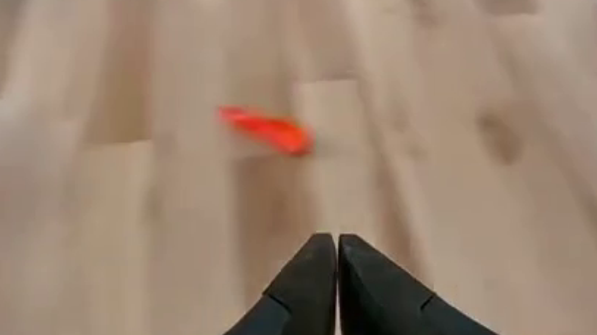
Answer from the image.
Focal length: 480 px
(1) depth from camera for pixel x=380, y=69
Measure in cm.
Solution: 29.6 cm from the camera.
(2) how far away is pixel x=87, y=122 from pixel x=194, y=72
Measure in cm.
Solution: It's about 7.0 cm.
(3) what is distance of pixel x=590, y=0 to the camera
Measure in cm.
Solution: 32.9 cm, roughly.
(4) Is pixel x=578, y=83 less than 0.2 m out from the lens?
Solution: no
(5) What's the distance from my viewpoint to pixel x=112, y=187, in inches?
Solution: Roughly 9.8 in from the viewpoint.
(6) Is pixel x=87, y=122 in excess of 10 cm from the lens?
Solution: yes
